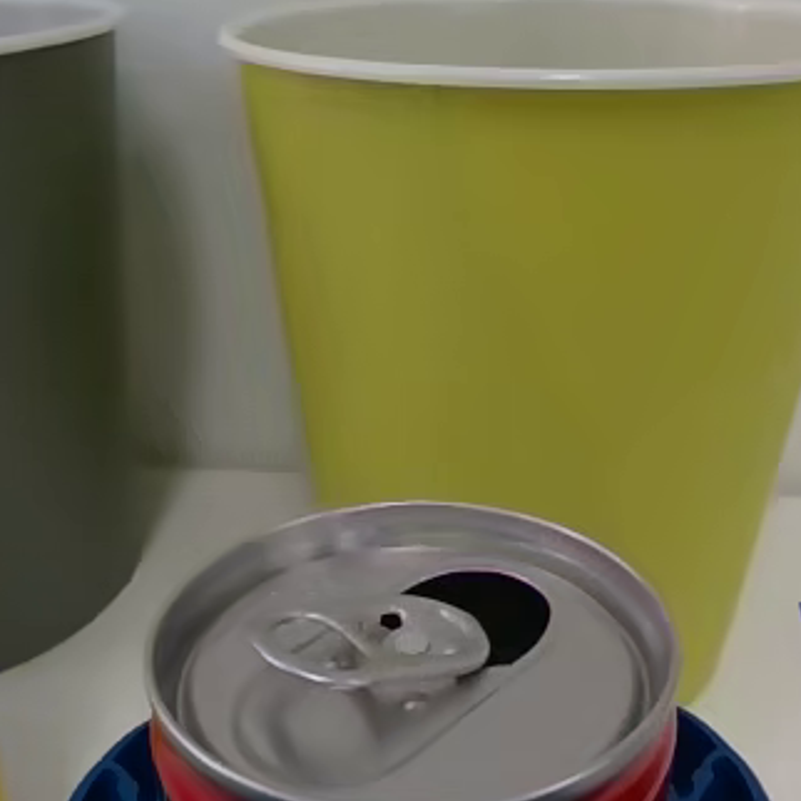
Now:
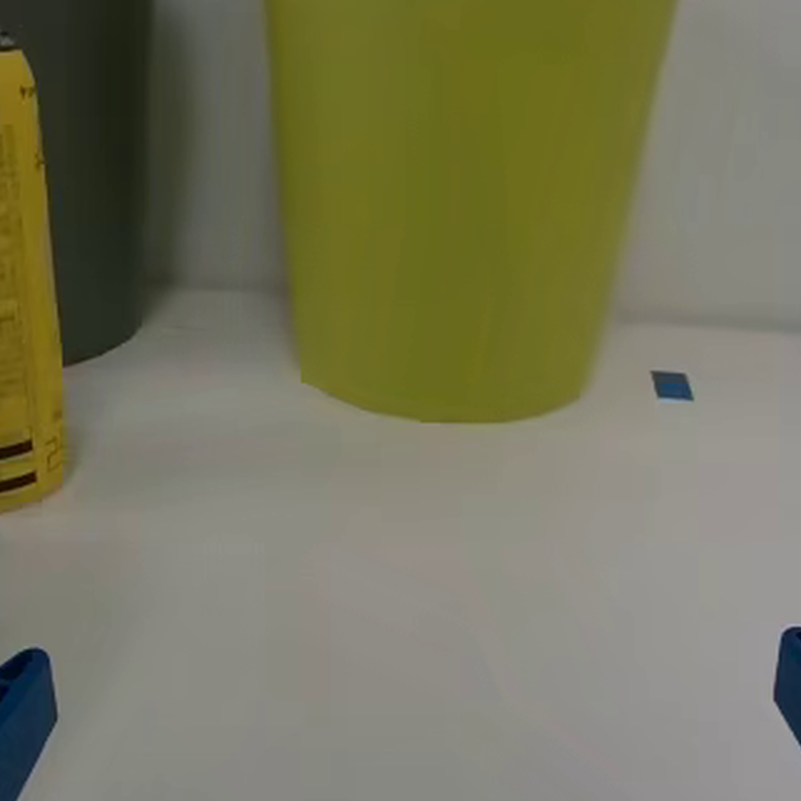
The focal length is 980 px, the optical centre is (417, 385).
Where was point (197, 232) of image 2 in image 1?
[209, 404]
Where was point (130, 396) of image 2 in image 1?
[124, 716]
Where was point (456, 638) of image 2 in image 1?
out of view
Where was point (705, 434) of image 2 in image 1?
out of view
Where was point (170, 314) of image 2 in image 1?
[179, 525]
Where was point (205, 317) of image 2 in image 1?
[223, 527]
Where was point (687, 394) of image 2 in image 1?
out of view
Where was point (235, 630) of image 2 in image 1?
out of view
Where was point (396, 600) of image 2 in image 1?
out of view
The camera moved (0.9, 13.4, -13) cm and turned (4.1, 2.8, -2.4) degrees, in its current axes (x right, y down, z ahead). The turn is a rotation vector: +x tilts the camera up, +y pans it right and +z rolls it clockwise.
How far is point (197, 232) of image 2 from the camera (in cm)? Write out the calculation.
Match in image 1: (209, 404)
Lens distortion: small
Corrected for the turn = (209, 404) rotated by (-4.1, -2.8, 2.4) degrees = (155, 465)
Parallax in y = 465 − 232 = 233 px
Pixels from centre = 465 − 385 = 80 px
Depth = (focal length × move down − pixels from centre × move ahead) / parallax = (980 × 13.4 − 80 × (-13)) / 233 = (13132 − (-1040)) / 233 = 14172 / 233 = 60.8 cm
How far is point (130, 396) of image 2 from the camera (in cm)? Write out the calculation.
Match in image 1: (124, 716)
Lens distortion: small
Corrected for the turn = (124, 716) rotated by (-4.1, -2.8, 2.4) degrees = (46, 788)
Parallax in y = 788 − 396 = 392 px
Pixels from centre = 788 − 385 = 403 px
Depth = (focal length × move down − pixels from centre × move ahead) / parallax = (980 × 13.4 − 403 × (-13)) / 392 = (13132 − (-5239)) / 392 = 18371 / 392 = 46.9 cm
